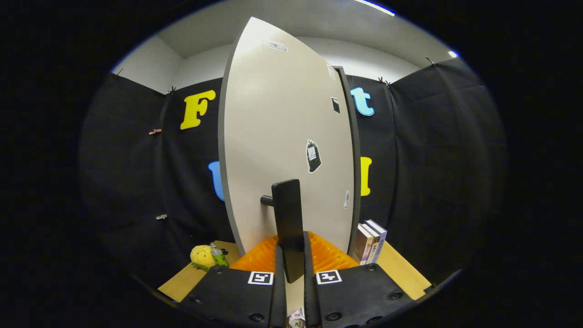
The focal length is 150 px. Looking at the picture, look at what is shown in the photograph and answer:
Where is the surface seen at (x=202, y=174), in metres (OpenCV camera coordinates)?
(-0.559, 0.033, 0.784)

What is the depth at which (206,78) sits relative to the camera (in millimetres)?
824

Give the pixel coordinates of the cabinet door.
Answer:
(282, 136)

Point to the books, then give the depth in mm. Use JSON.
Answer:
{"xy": [367, 242], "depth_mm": 481}

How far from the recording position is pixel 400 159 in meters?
0.924

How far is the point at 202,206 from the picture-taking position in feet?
2.527

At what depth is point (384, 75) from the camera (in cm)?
94.8

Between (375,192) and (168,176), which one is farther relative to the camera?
(375,192)

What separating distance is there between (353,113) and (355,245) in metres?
0.618

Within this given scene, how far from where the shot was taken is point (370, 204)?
97.3 cm

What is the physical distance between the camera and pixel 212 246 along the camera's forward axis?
0.506 metres

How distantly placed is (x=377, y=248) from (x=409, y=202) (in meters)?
0.597

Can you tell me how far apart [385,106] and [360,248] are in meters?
1.150

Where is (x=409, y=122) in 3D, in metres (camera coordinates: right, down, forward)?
(0.835, -0.396, 0.802)

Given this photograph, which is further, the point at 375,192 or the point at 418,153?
the point at 375,192

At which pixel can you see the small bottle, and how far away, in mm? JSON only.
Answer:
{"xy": [219, 256], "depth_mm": 495}

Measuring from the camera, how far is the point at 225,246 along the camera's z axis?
2.492ft

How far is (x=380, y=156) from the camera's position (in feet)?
3.115

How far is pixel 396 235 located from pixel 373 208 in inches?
14.73

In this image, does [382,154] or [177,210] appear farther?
[382,154]
